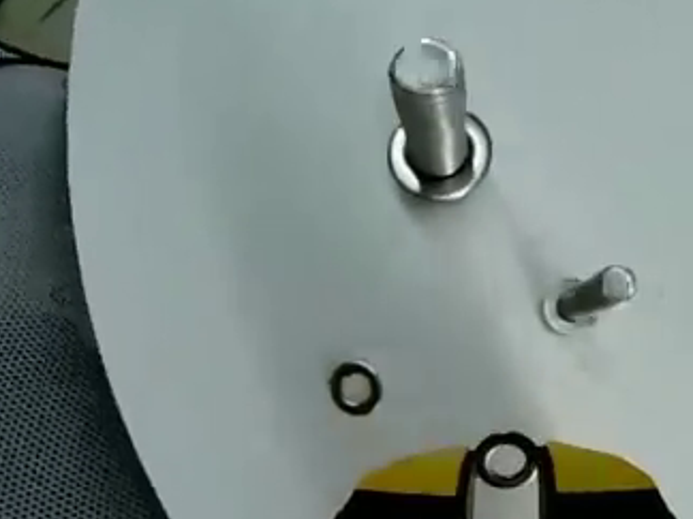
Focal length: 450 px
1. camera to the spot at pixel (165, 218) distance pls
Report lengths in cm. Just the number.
19.6
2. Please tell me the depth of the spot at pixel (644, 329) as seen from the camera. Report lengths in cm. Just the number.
13.4
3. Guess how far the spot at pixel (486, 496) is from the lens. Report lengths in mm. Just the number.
139
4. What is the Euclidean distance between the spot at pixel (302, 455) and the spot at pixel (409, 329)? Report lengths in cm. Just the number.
6.4
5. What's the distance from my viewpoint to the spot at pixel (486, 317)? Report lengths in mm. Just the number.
151
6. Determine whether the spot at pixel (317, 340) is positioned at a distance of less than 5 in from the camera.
Nope
